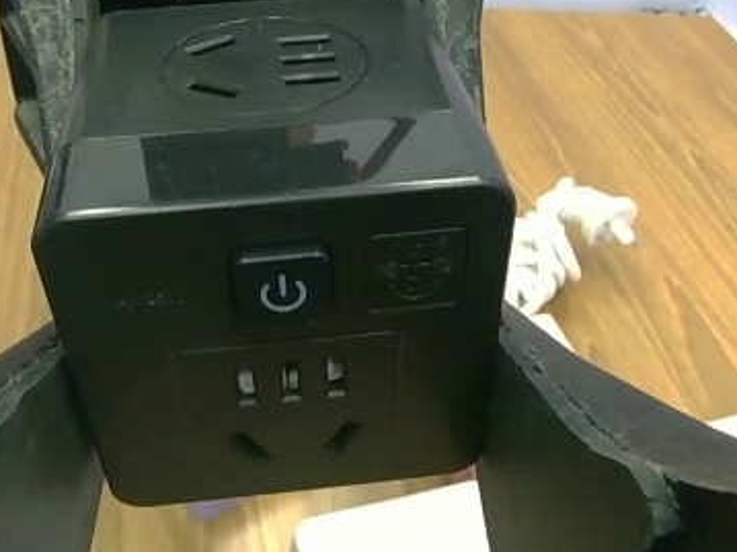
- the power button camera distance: 10.3 cm
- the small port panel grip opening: 1.2 cm
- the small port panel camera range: 10.3 cm
